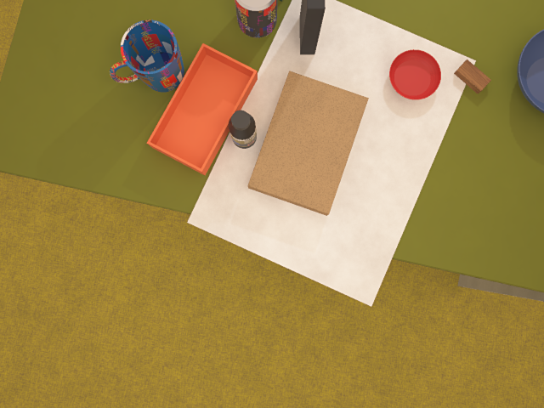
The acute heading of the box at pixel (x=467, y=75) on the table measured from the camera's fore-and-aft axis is 50°.
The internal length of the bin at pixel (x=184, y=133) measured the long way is 8 inches.
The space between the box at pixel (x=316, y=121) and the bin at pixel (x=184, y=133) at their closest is 2 inches.
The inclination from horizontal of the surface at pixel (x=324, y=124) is 0°.
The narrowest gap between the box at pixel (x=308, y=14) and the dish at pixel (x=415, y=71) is 5 inches.
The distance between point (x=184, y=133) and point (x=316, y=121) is 9 inches.
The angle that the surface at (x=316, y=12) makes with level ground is 88°.
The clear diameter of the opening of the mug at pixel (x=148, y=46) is 3 inches.
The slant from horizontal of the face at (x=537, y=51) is 41°.
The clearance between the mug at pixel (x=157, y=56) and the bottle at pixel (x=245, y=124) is 5 inches.
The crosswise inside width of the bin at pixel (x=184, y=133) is 4 inches.
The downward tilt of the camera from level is 84°.
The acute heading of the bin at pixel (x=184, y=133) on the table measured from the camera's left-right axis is 62°.
